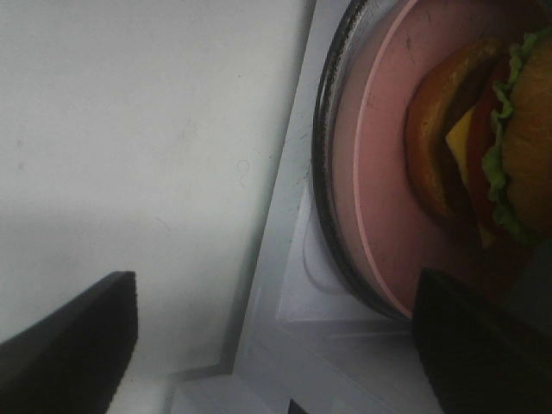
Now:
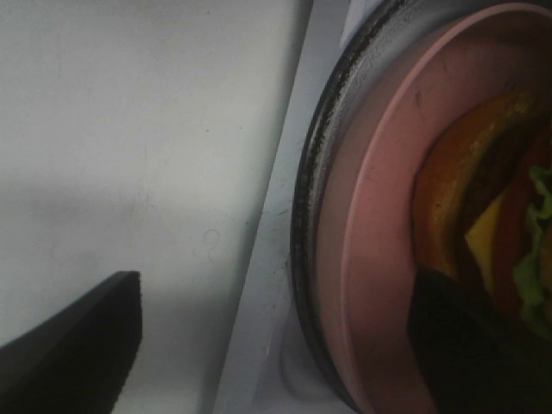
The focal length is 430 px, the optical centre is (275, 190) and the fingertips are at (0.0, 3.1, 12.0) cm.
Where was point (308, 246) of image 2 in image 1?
[325, 158]
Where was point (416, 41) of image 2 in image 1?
out of view
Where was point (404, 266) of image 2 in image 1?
[399, 182]
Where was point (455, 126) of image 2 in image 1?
[438, 66]
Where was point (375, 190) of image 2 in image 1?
[376, 116]
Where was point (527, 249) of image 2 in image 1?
[492, 144]
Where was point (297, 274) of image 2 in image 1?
[317, 182]
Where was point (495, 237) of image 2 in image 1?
[468, 137]
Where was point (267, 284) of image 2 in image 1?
[291, 193]
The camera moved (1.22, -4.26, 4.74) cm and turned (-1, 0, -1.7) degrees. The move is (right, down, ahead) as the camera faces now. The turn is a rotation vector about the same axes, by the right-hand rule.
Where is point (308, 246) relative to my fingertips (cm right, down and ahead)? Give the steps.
Same point in image 1: (325, 158)
Lens distortion: small
Without the rotation = (325, 158) rotated by (1, 0, 1.7) degrees = (326, 152)
Parallax in y = 152 - 246 = -94 px
Pixels from centre = 152 - 190 = -38 px
Depth = (focal length × move down - pixels from centre × move ahead) / parallax = (430 × (-4.26) - (-38) × 4.74) / (-94) = (-1831.8 - (-180.12)) / (-94) = -1651.68 / (-94) = 17.6 cm
Right of the camera = (x - centre x) × depth / focal length = (308 - 275) × 17.6 / 430 = 1.4 cm
Down from the camera = (y - centre y) × depth / focal length = (246 - 190) × 17.6 / 430 = 2.3 cm
From the fingertips = (right, down, depth) - fingertips = (1.4, 2.3, 17.6) - (0.0, 3.1, 12.0) = (1.4, -0.8, 5.6) cm
Between the fingers? no
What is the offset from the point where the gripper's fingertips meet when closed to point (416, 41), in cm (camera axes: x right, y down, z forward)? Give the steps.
Same point in image 1: out of view, so can't triangulate
Estimated depth ≈ 17.0 cm
Right of the camera = (x - centre x) × depth / focal length = (416 - 275) × 17.0 / 430 = 5.6 cm
Down from the camera = (y - centre y) × depth / focal length = (41 - 190) × 17.0 / 430 = -5.9 cm
From the fingertips = (right, down, depth) - fingertips = (5.6, -5.9, 17.0) - (0.0, 3.1, 12.0) = (5.6, -9.0, 5.0) cm
Between the fingers? no
